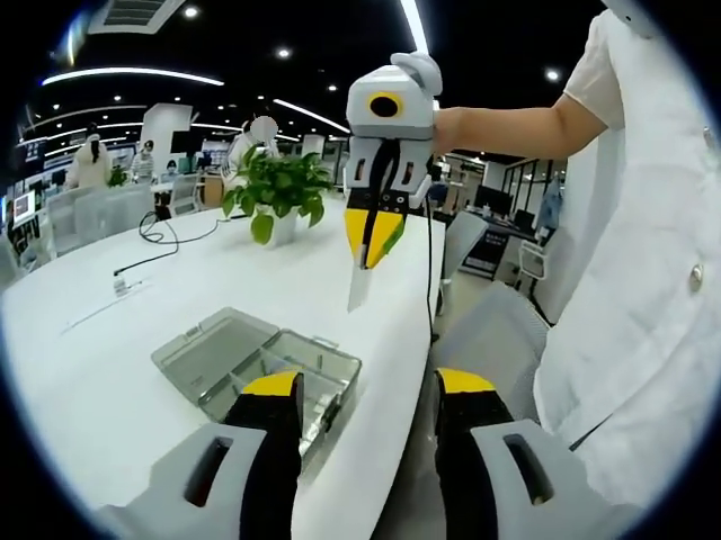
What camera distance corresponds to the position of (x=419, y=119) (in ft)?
0.567

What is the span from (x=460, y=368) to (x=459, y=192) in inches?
219.25

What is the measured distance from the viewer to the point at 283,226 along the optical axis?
69.8 cm

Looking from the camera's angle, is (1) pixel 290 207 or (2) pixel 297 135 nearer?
(1) pixel 290 207

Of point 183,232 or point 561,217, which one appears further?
point 561,217

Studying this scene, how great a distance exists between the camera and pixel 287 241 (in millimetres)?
748

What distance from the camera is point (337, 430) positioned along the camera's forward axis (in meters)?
0.219

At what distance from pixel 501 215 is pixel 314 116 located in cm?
441.7

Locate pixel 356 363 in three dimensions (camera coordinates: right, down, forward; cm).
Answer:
(-1.1, 11.2, 26.4)

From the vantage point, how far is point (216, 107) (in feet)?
12.120

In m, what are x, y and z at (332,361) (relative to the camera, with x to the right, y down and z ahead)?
(-0.042, 0.117, 0.282)

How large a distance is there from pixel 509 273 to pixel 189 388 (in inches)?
127.24

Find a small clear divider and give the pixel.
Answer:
(357,287)

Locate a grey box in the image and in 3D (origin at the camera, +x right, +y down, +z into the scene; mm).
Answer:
[263, 366], at (-130, 123, 262)

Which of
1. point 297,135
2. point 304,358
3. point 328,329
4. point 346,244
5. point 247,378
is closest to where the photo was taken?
point 247,378

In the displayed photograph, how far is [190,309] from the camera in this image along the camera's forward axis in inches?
13.64

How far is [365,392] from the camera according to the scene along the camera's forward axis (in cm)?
27.9

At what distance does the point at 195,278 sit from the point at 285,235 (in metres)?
0.336

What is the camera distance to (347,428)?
0.733ft
